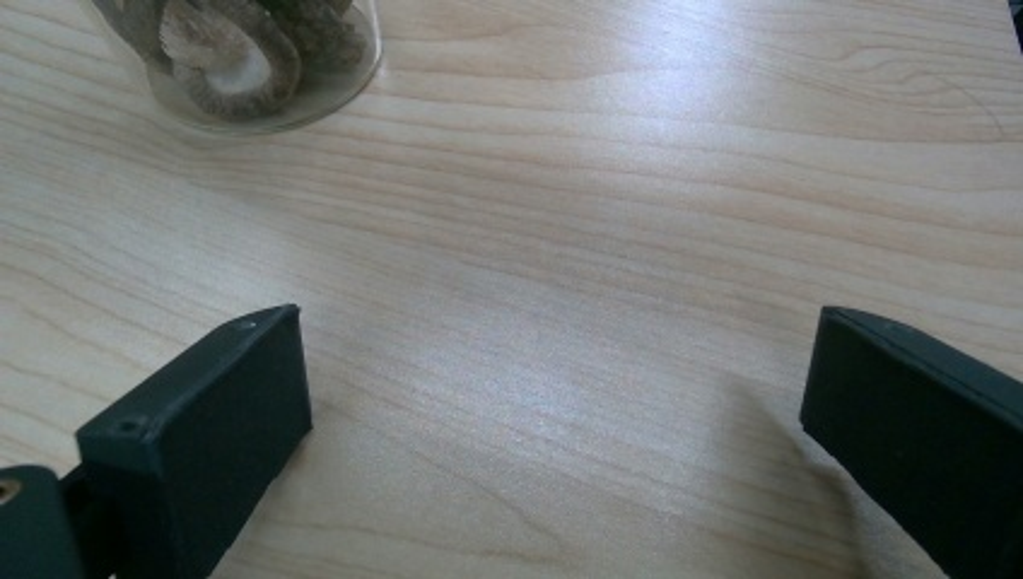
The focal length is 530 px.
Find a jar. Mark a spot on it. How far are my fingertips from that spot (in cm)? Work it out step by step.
Where the fingertips would meet: at (552, 319), depth ≈ 11.2 cm
Jar: at (249, 66), depth ≈ 11.7 cm
Forward = object depth - fingertip depth = 11.7 - 11.2 = 0.5 cm
Right of the fingertips ≈ -6.8 cm
Down from the fingertips ≈ -5.7 cm
Total distance = sqrt(forward^2 + right^2 + down^2) = sqrt(0.5^2 + (-6.8)^2 + (-5.7)^2) = 8.9 cm
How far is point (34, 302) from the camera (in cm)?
10.5
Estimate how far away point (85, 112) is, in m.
0.130
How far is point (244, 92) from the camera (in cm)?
12.2
